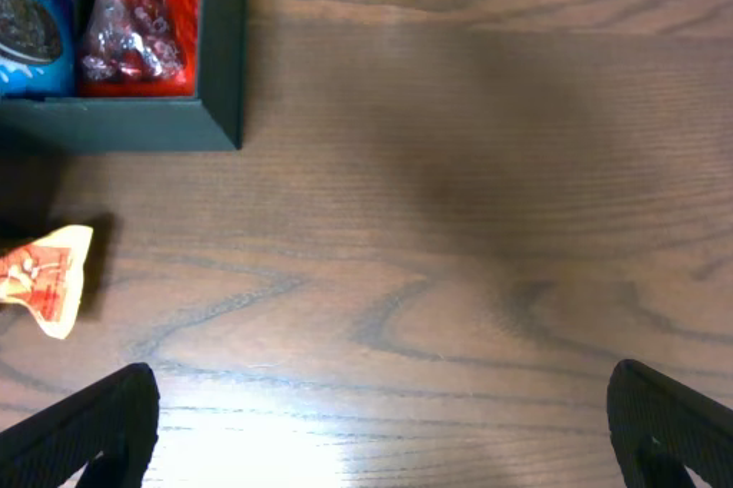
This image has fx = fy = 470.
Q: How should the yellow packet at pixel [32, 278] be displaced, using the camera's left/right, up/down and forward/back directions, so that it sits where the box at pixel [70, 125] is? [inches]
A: 1 inch right, 3 inches up, 0 inches back
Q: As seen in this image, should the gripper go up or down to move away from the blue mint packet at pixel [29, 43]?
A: down
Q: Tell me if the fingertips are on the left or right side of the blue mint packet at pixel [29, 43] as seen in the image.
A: right
